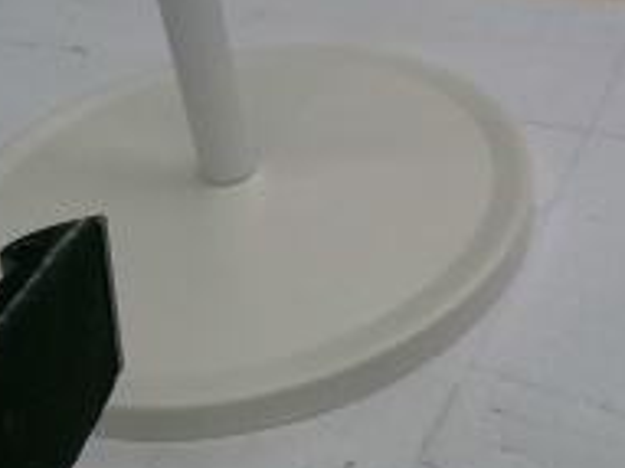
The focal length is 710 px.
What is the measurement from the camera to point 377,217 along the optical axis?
221mm

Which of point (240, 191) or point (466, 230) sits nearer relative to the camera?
point (466, 230)

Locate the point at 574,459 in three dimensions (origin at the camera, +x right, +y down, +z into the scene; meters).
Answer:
(0.060, 0.051, 0.160)

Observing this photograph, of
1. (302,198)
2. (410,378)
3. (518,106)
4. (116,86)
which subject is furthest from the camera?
(116,86)

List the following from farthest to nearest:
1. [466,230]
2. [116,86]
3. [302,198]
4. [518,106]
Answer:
[116,86]
[518,106]
[302,198]
[466,230]

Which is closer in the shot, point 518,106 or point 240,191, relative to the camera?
point 240,191

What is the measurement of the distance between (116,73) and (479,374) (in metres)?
0.259

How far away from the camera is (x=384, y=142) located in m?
0.254

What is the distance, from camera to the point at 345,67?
305mm

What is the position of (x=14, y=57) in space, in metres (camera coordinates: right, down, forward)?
(-0.167, -0.100, 0.402)

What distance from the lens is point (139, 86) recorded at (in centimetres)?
31.9

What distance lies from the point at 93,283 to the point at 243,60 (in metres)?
0.248

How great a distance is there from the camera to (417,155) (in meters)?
0.243

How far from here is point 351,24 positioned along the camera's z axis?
0.377 metres

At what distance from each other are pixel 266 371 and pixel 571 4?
280 millimetres

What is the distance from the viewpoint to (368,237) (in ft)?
0.701

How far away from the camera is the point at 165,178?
10.07 inches

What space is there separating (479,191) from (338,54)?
12.1 centimetres

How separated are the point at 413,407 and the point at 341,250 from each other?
53 mm

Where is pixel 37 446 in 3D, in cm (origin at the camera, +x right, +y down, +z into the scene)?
(-2.9, 2.3, 7.7)

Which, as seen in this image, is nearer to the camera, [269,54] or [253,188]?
[253,188]

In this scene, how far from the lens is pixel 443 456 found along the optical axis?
16.5cm

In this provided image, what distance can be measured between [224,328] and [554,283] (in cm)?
9.5
